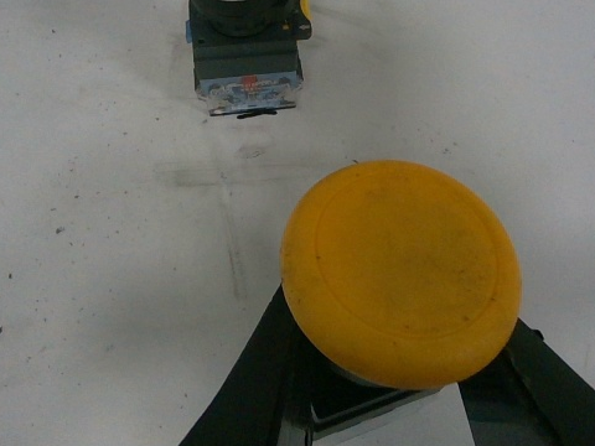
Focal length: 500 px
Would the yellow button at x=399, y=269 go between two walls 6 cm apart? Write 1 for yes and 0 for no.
1

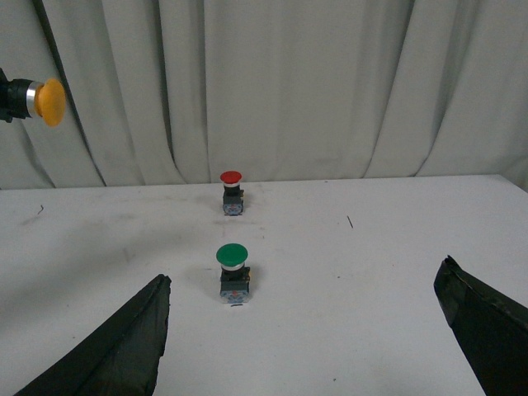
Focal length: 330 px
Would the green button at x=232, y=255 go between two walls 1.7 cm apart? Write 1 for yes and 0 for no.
0

